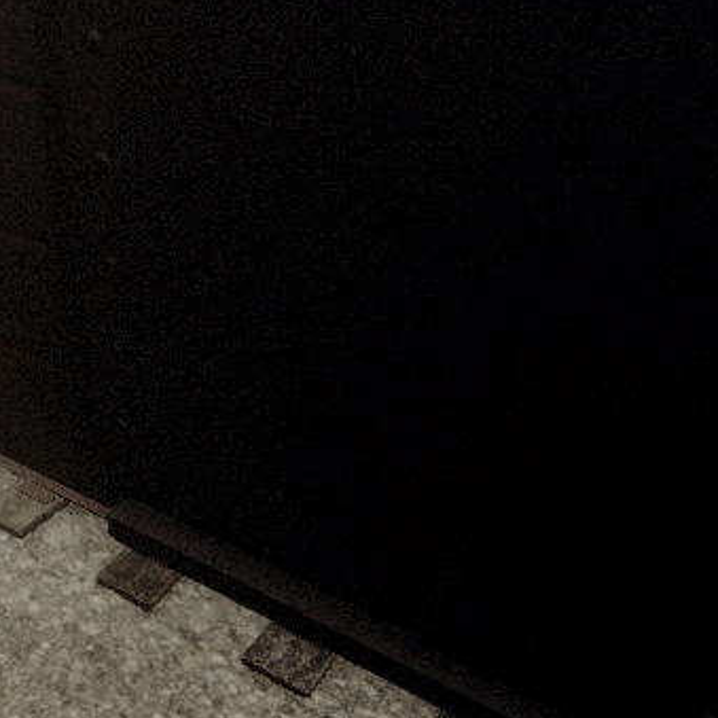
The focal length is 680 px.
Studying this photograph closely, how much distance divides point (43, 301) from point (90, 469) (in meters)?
0.76

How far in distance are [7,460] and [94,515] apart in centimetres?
82

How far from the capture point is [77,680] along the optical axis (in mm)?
3372

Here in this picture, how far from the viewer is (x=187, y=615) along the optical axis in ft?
12.2

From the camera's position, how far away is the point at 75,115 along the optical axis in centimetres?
208

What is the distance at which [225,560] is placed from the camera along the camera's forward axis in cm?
253

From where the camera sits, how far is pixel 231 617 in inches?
149

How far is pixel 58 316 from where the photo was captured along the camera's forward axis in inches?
97.7

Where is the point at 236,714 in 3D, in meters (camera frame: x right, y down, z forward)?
(-0.64, 1.83, 3.27)

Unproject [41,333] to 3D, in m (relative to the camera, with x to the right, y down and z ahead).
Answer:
(-1.26, -0.09, 2.56)

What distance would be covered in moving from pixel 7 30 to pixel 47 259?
2.37 ft

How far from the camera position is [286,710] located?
3324mm

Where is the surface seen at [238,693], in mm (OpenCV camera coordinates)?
(-642, 1758, 3361)

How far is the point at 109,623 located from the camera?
3.59 meters

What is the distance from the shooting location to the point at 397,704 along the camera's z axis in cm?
347
